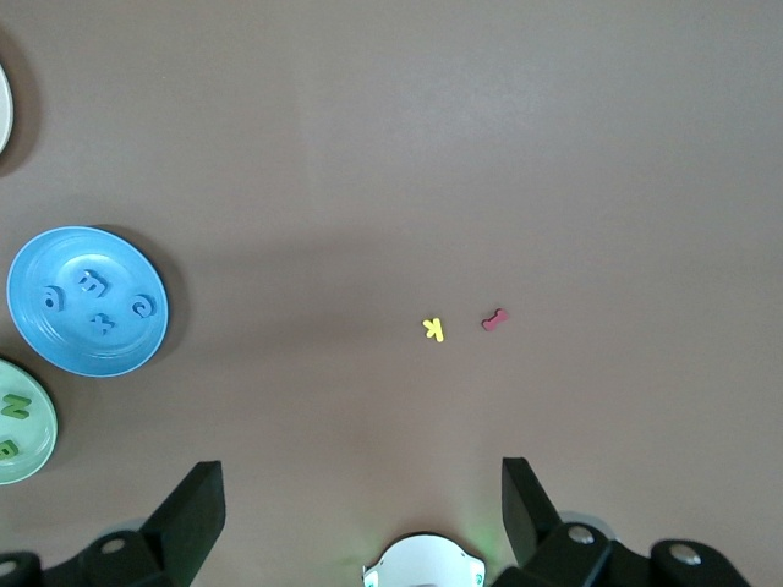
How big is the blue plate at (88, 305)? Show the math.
Physical span ≈ 19.8 cm
Edges: (29, 242), (146, 360)
Apparent span = √((146 - 29)² + (360 - 242)²) = 166 px
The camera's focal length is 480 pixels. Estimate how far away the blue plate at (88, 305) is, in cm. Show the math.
Depth = focal length · physical span / apparent span = 480 · 19.8 / 166 = 57.3 cm
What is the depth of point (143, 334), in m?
0.62
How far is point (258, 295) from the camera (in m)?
0.62
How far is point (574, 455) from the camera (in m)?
0.69
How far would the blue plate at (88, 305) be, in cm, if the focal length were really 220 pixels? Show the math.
Depth = focal length · physical span / apparent span = 220 · 19.8 / 166 = 26.2 cm
